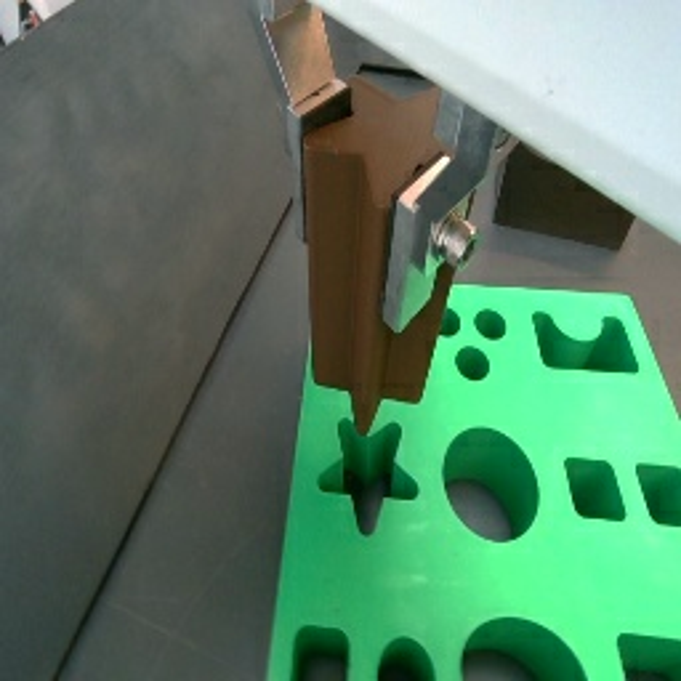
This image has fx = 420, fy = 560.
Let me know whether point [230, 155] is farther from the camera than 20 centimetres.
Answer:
yes
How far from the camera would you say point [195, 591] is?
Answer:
~25.8 centimetres
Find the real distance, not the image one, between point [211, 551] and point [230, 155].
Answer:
~27.0 centimetres
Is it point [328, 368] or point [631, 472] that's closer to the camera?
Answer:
point [328, 368]
